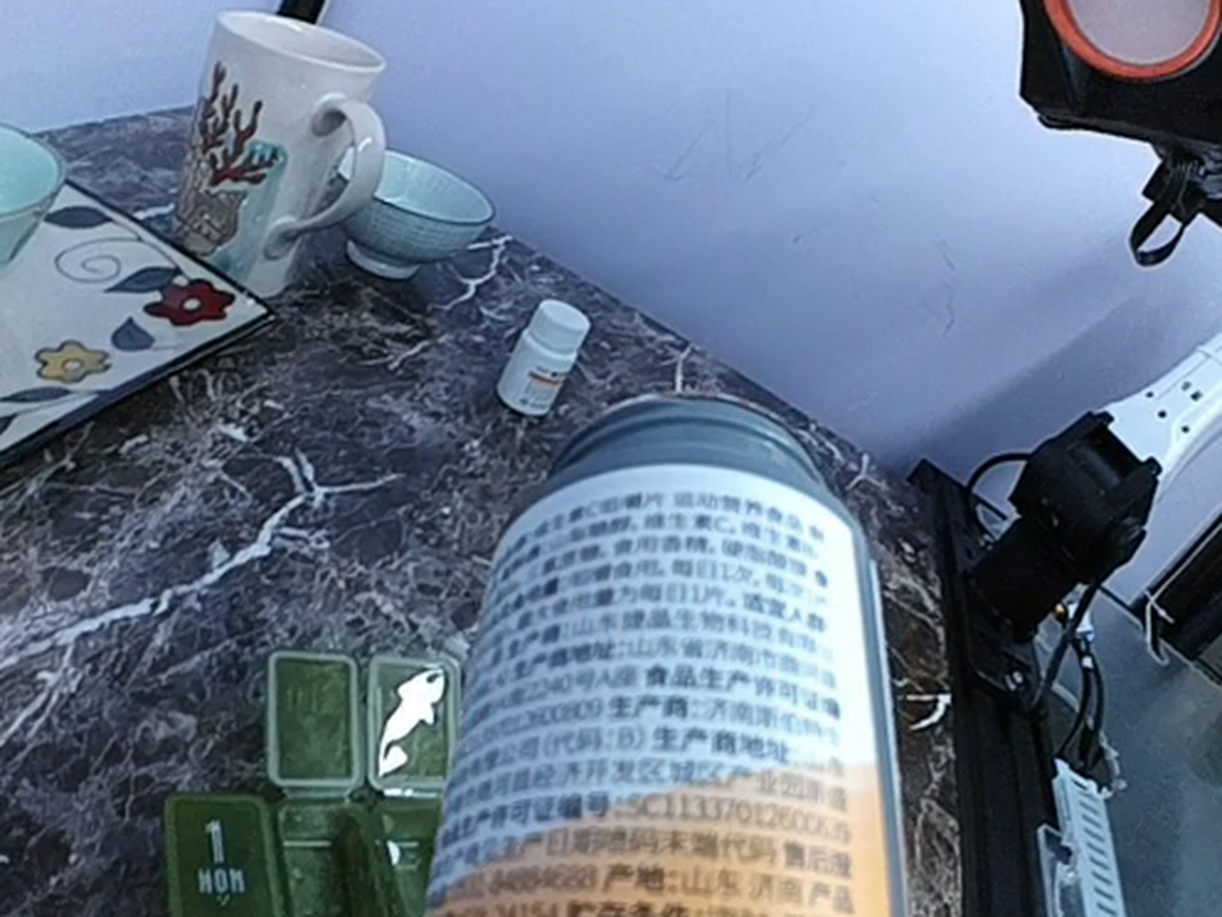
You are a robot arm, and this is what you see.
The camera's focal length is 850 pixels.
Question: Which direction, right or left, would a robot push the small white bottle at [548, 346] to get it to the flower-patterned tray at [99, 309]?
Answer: Left.

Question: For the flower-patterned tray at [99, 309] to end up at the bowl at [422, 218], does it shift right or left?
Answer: Right.

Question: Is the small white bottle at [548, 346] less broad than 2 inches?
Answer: Yes.

